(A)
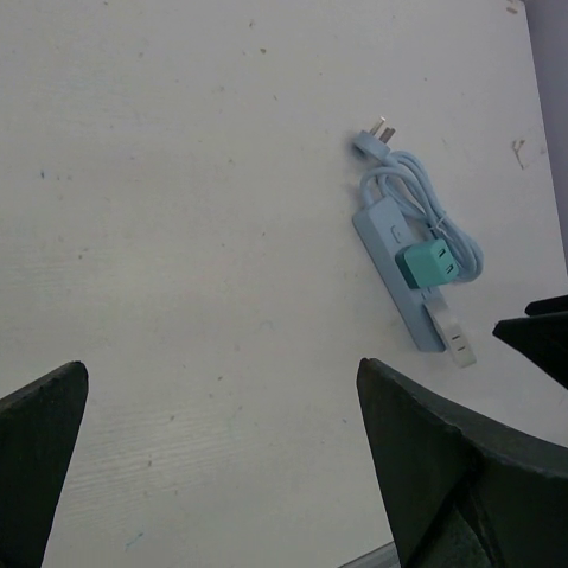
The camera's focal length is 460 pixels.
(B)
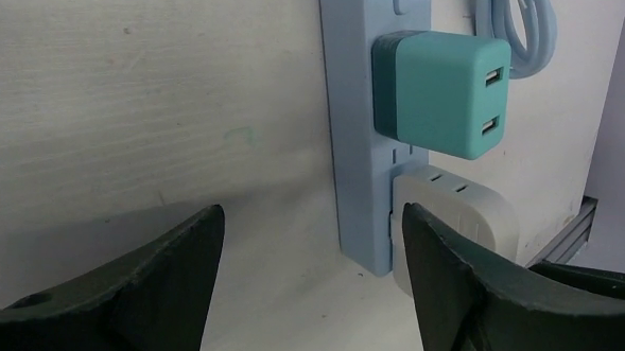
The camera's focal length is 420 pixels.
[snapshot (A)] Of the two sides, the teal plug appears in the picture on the right.
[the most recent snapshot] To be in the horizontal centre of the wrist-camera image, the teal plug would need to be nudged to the left.
